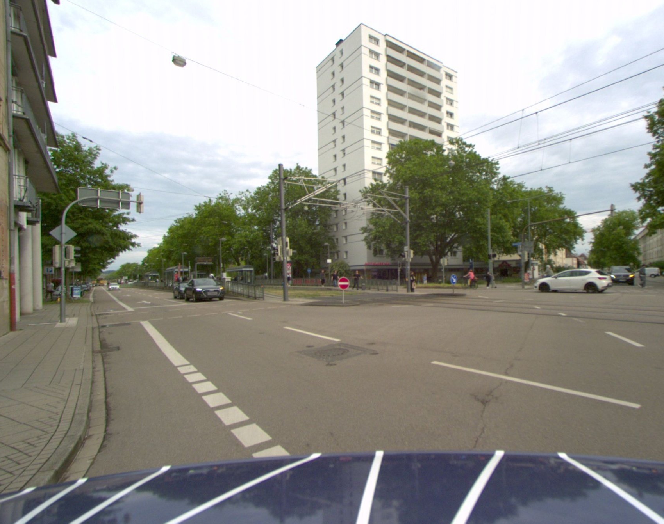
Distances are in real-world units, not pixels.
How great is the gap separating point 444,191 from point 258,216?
39.6 m

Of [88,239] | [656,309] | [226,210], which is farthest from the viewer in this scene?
[226,210]

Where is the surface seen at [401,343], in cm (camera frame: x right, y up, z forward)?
(173, -195, 830)

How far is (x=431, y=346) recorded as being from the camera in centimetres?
771

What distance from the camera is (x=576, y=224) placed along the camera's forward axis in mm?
56091

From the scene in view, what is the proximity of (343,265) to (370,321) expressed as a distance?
45.7m

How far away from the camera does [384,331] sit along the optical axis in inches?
398

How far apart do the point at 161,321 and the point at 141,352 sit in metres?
6.27

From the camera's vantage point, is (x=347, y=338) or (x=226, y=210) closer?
(x=347, y=338)

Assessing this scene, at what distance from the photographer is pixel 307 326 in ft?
37.9

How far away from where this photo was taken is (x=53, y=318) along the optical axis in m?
18.0

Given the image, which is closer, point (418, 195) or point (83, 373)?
point (83, 373)

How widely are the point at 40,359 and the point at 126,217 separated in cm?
2851

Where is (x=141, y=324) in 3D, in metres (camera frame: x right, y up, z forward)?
(-7.13, -2.45, 14.83)

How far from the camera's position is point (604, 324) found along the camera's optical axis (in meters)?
8.77

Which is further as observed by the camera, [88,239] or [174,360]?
[88,239]

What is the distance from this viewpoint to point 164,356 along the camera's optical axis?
894 cm

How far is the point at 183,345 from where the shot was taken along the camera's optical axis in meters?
10.1

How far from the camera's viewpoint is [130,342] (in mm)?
10957

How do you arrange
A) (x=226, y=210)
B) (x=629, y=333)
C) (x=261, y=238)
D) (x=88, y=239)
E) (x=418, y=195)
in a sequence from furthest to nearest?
(x=226, y=210), (x=261, y=238), (x=418, y=195), (x=88, y=239), (x=629, y=333)

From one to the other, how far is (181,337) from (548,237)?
7341cm

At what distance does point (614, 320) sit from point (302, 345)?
9003mm

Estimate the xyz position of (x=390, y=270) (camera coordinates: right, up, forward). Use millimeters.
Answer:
(11261, -1649, 64262)
